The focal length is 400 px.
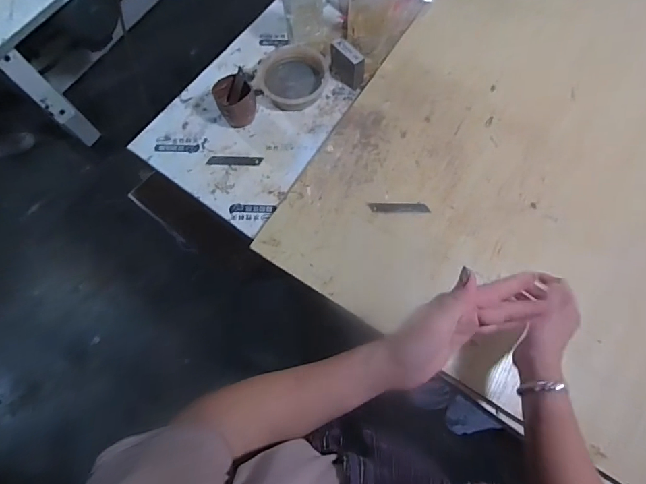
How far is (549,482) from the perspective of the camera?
41.8cm

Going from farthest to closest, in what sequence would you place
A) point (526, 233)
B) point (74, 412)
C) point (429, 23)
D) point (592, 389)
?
point (74, 412)
point (429, 23)
point (526, 233)
point (592, 389)

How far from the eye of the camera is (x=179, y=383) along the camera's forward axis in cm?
148.7

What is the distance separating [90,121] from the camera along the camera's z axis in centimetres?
154.1

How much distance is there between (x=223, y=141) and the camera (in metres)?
0.730

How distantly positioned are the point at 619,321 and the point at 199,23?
1.976 meters

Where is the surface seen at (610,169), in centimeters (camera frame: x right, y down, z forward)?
(49.2, -12.4, 67.6)

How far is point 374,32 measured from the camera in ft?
2.227

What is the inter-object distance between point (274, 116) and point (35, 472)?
1.586 meters

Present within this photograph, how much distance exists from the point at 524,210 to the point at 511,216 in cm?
2.7

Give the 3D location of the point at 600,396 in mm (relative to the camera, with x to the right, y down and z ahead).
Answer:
(398, 221, 567)

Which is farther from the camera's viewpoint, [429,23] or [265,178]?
[429,23]

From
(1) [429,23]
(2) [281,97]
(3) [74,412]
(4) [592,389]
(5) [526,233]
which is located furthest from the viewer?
(3) [74,412]

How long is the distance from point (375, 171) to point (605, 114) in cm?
43.7

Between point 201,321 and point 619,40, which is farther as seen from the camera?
point 201,321

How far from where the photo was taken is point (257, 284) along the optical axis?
4.664ft

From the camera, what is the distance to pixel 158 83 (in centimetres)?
169.1

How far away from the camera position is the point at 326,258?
2.111 ft

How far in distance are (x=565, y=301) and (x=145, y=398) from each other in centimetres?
148.7

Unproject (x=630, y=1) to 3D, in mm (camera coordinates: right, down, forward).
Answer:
(616, -481, 791)

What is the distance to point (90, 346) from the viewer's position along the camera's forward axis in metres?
1.469

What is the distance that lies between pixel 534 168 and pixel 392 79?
303 millimetres

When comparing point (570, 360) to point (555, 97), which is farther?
point (555, 97)
